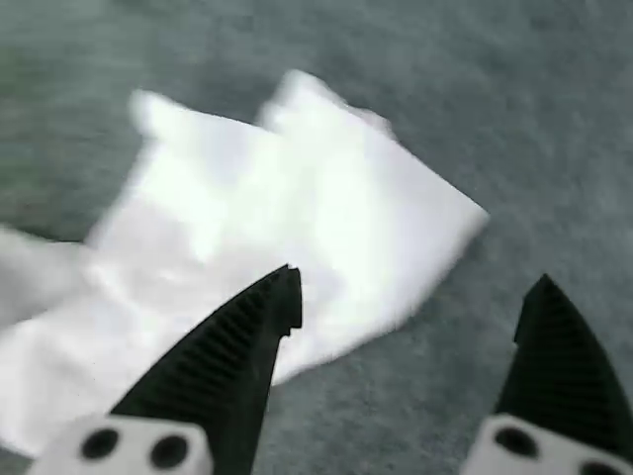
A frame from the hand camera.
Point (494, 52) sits 228 mm from the camera.
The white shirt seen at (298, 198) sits 229 mm from the camera.
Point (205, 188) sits 227 mm from the camera.
